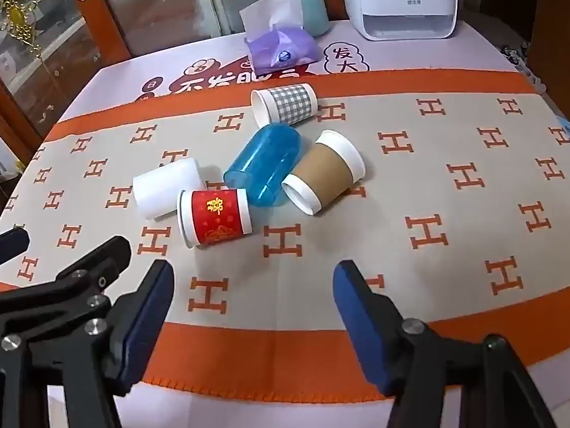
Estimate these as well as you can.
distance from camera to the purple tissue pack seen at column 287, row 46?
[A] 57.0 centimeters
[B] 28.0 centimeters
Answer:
A
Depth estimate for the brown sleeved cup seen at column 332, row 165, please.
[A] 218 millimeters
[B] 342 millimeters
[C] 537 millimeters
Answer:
B
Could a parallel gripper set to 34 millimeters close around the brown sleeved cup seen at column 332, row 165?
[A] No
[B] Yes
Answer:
A
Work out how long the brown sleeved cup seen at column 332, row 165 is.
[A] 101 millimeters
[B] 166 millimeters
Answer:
A
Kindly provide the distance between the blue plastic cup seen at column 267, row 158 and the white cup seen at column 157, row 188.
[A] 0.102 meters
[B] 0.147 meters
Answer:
B
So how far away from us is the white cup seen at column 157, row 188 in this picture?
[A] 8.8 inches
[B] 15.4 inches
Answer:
B
